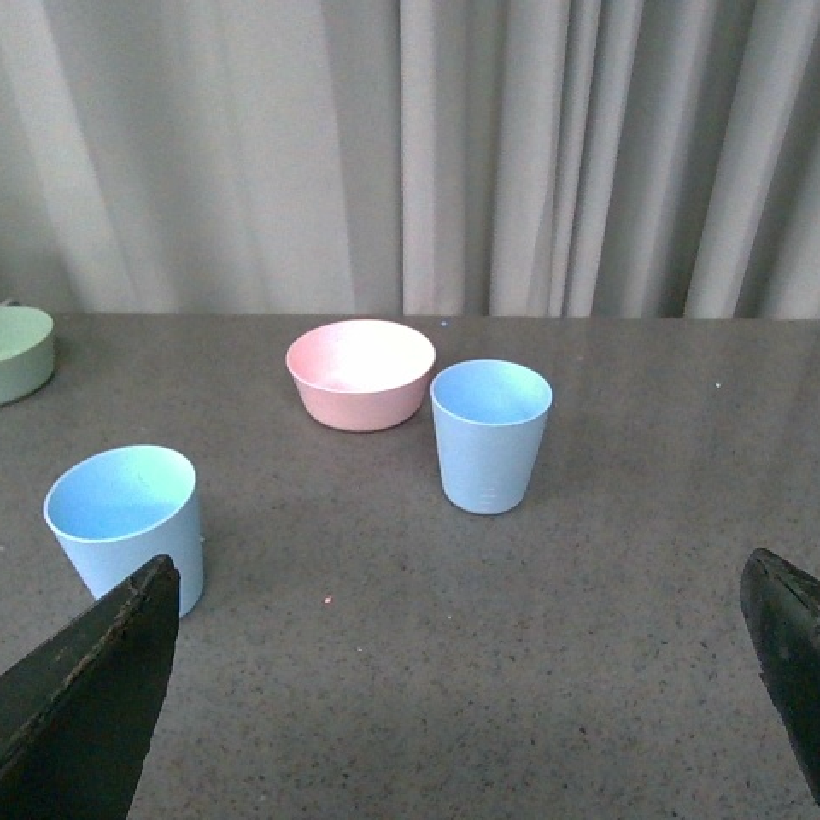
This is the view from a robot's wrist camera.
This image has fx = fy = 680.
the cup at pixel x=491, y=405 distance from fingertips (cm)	38.0
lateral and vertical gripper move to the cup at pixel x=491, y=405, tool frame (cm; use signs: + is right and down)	(5.3, 16.1)
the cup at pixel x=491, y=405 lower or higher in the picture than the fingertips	higher
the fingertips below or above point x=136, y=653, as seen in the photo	above
